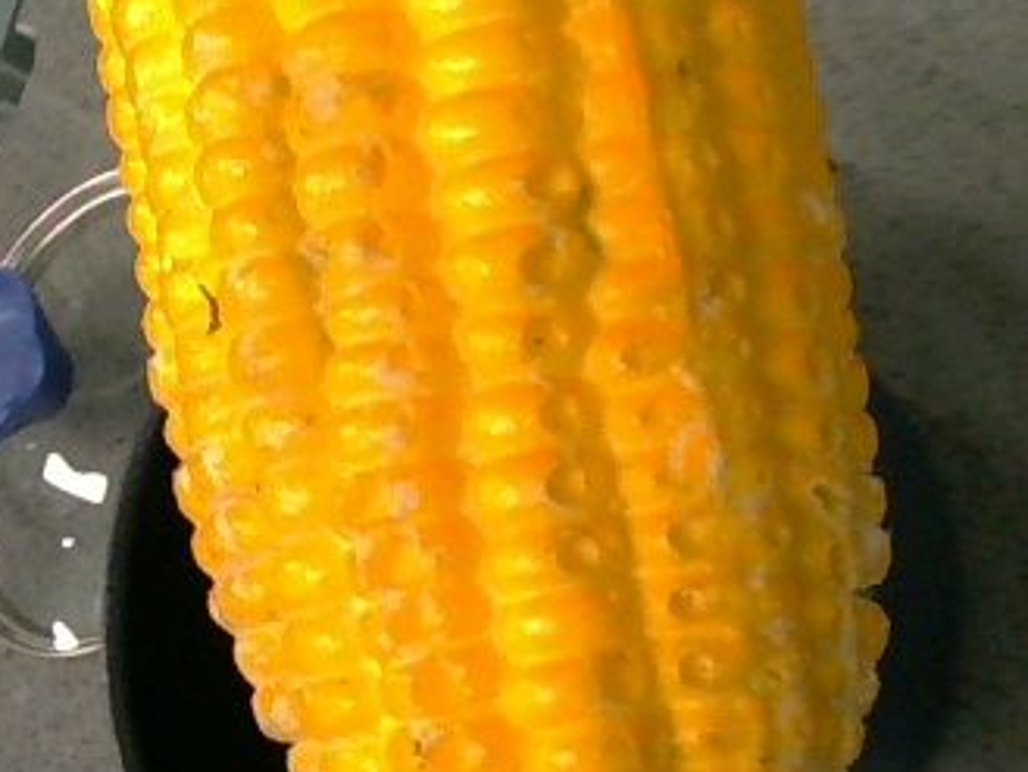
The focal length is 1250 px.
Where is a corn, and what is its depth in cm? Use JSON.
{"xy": [510, 382], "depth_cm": 7.0}
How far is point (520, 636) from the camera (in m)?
0.070
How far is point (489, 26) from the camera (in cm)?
7.0
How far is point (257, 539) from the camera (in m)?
0.077
